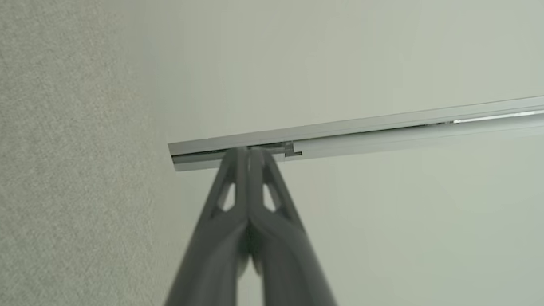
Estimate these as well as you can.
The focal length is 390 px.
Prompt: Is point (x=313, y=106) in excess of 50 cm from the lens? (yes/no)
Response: Yes

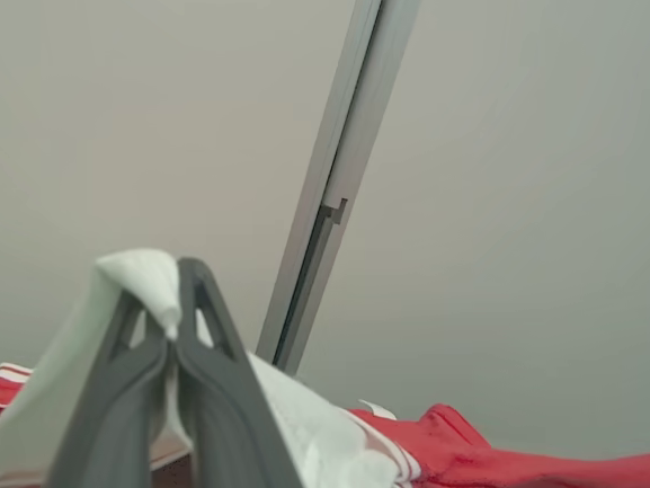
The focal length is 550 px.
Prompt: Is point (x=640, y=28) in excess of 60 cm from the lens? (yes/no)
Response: Yes

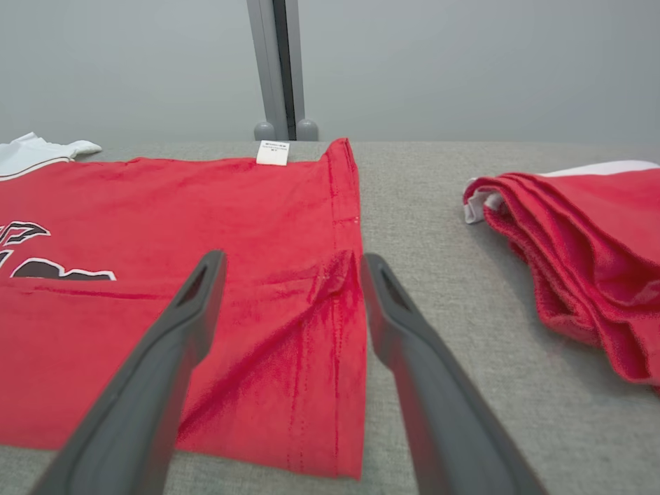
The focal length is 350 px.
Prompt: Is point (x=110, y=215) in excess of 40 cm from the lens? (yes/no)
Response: No

